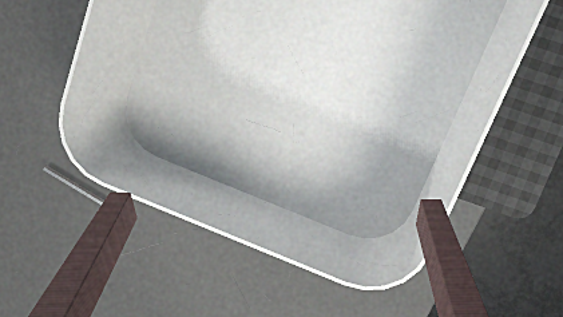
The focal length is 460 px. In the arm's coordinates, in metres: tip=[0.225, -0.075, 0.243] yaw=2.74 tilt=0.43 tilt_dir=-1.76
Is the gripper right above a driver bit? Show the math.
Driver bit: at (74, 185)
Going straight down, the gripper lands at: (328, 117)
Gap right in the image ≈ -0.205 m
Gap up in the image ≈ -0.061 m
Image right, in the arm's axes = (cos(yaw), sin(yaw)) = (cos(2.74), sin(2.74)) = (-0.920, 0.391)
Image up, in the arm's axes = (-sin(yaw), cos(yaw)) = (-0.391, -0.920)
Move = gap right × image right + gap up × image up = -0.205 × (-0.920, 0.391) + (-0.061) × (-0.391, -0.920) = (0.212, -0.024) m
Goal = tip + move = (0.225, -0.075) + (0.212, -0.024) = (0.437, -0.099) m
Distance to move = √(0.212² + (-0.024)²) = 0.213 m
Lined up (within 0.02 m)? 0.213 ≥ 0.02, so no
